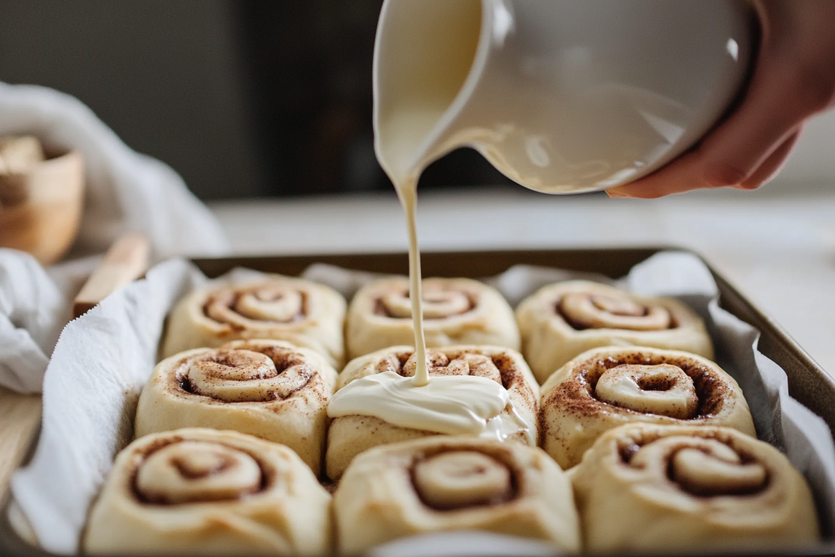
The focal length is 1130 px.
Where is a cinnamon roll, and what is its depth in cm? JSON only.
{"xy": [690, 493], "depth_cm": 37.9}
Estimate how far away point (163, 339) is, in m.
0.520
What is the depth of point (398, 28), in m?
0.418
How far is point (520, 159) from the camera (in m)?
0.397
